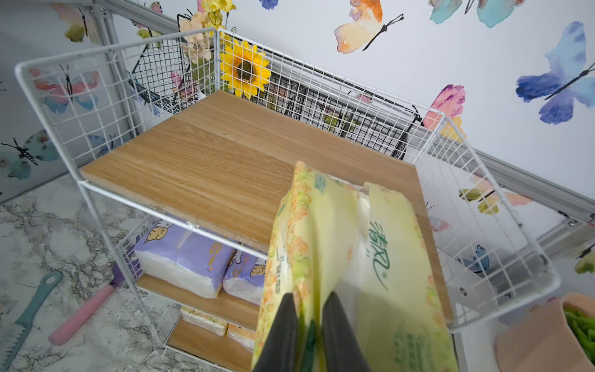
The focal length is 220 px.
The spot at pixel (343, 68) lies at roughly 44.4 centimeters from the camera.
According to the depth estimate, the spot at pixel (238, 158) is 21.3 centimeters from the camera.
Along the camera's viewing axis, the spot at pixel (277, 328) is 7.3 centimeters out.
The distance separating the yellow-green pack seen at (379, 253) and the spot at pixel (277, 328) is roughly 6.0 centimeters.
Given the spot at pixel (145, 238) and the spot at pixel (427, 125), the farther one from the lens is the spot at pixel (427, 125).
